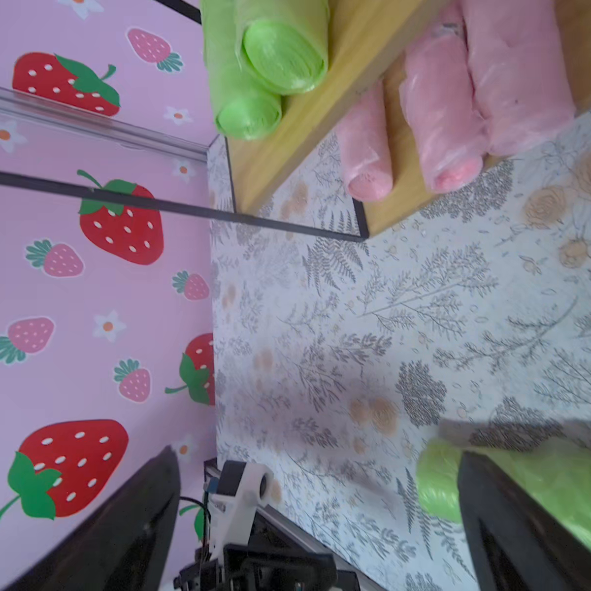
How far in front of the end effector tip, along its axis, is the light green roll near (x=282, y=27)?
13.6 centimeters
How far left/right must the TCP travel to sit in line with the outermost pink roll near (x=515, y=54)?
Right by 13.4 centimeters
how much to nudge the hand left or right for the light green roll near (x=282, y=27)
Left by 1.7 centimeters
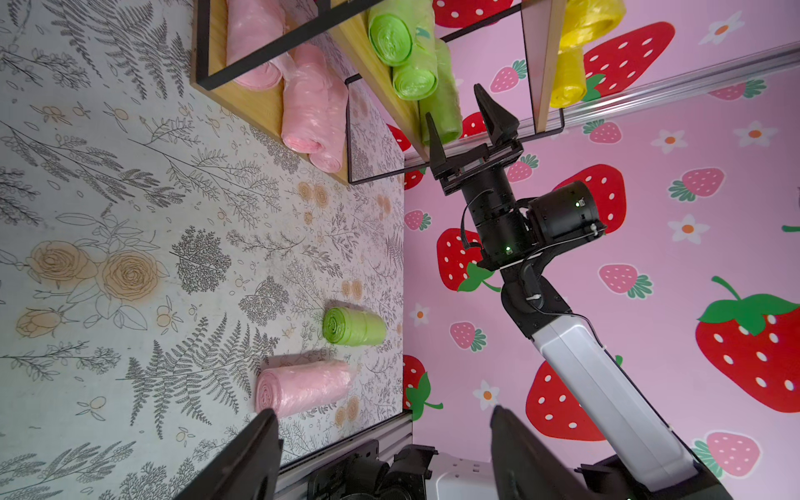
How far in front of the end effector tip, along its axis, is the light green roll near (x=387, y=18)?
27.3 centimeters
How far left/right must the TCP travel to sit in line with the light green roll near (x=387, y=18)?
Left by 0.2 centimeters
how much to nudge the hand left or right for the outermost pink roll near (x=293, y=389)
Left by 11.0 centimeters
